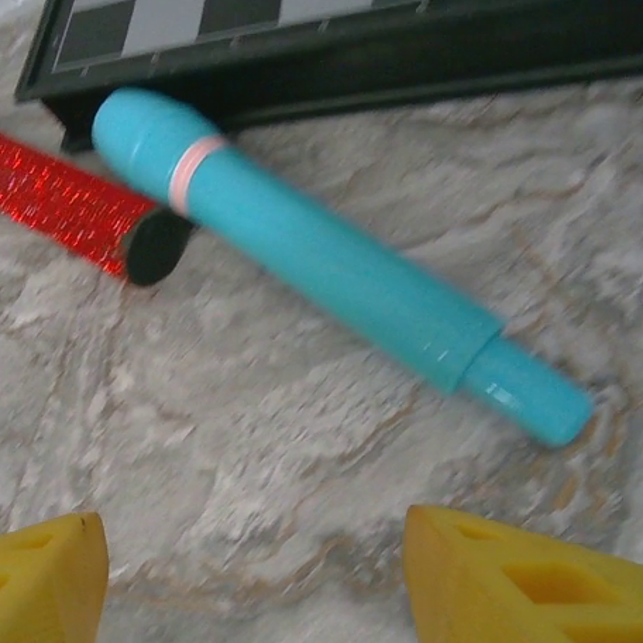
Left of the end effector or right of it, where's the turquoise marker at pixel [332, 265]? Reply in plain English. In this image, the turquoise marker at pixel [332, 265] sits on the gripper's right.
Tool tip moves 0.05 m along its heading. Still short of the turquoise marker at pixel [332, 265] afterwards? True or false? True
